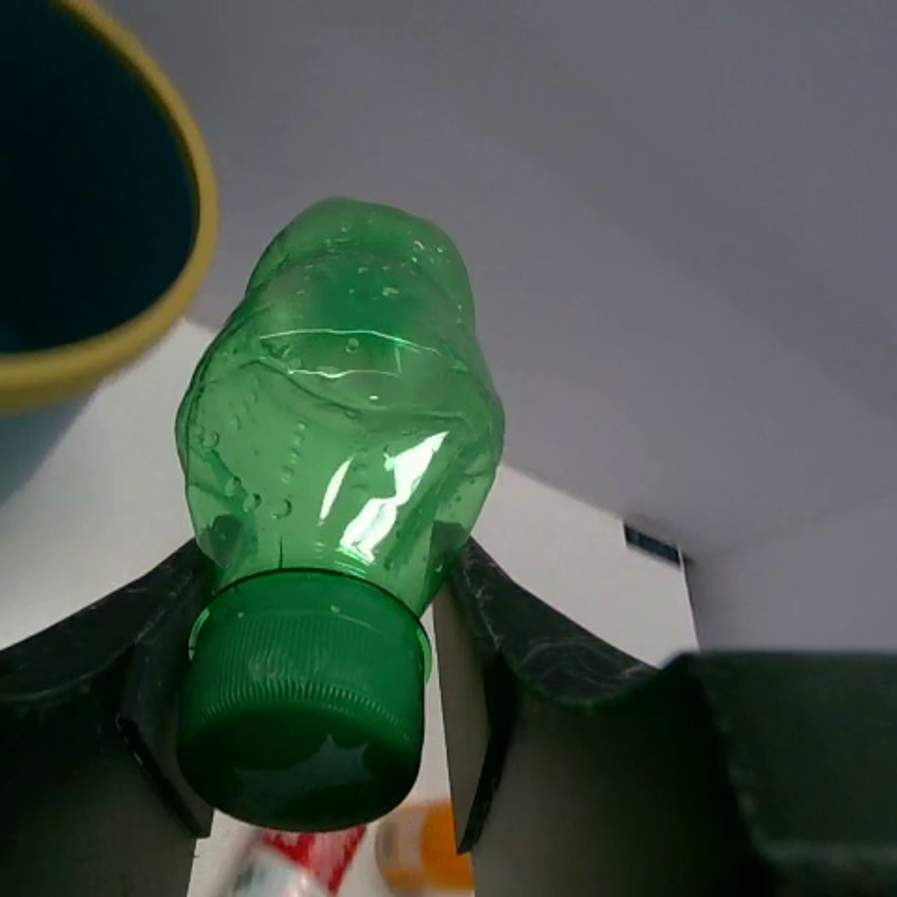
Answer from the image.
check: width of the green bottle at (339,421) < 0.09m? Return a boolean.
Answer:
True
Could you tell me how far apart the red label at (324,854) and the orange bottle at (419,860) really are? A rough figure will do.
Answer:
About 8cm
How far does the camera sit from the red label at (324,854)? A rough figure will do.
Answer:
About 47cm
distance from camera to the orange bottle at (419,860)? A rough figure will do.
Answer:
About 51cm
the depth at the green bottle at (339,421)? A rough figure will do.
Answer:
About 11cm
